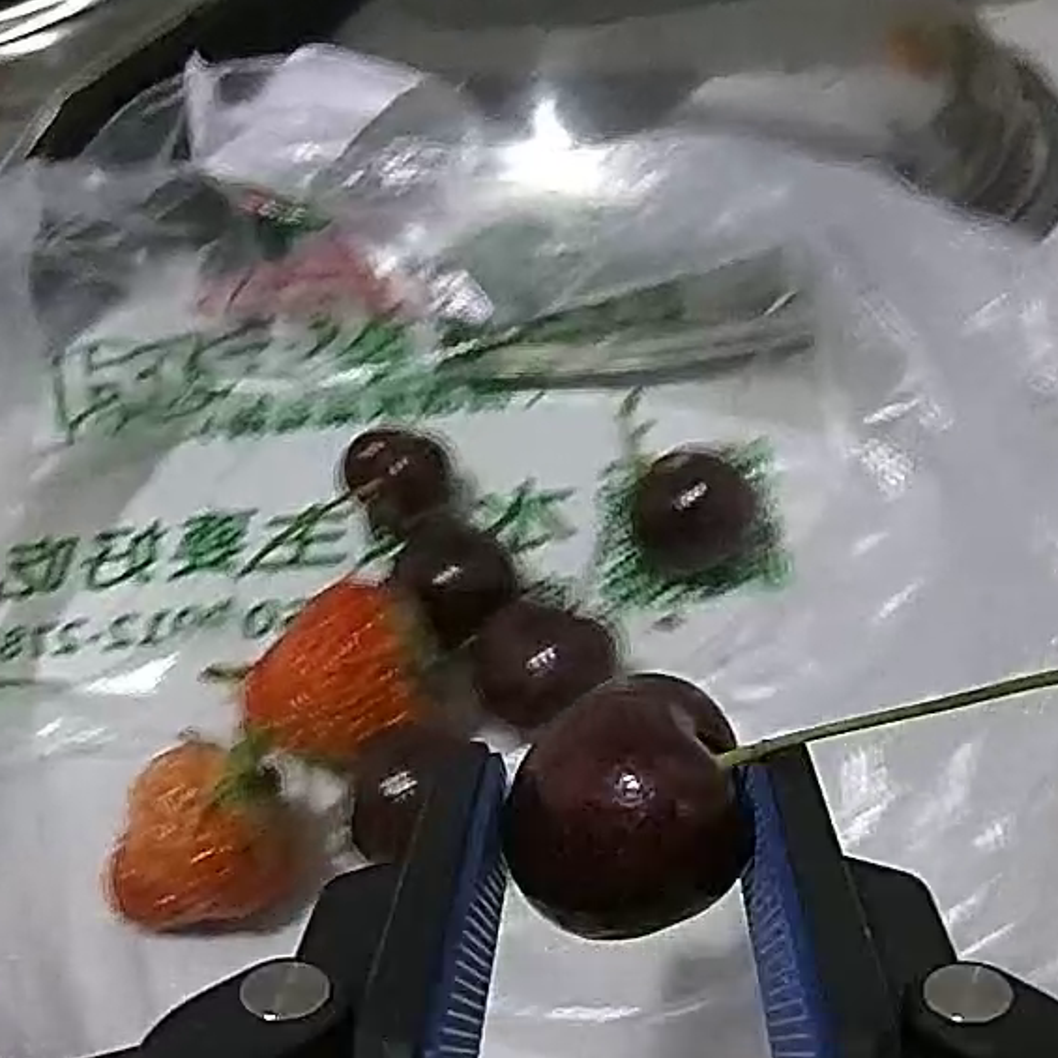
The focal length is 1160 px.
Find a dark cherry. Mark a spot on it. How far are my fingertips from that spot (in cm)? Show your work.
Where the fingertips would meet: pixel (631, 787), depth ≈ 12.9 cm
Dark cherry: pixel (631, 811), depth ≈ 10.8 cm
Ahead = object depth − fingertip depth = 10.8 − 12.9 = -2.1 cm
Right of the fingertips ≈ 0.0 cm
Down from the fingertips ≈ -0.4 cm
Distance = √(ahead² + right² + down²) = √((-2.1)² + 0.0² + (-0.4)²) = 2.1 cm
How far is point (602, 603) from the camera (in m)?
0.242
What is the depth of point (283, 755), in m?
0.210
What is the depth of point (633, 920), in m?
0.110
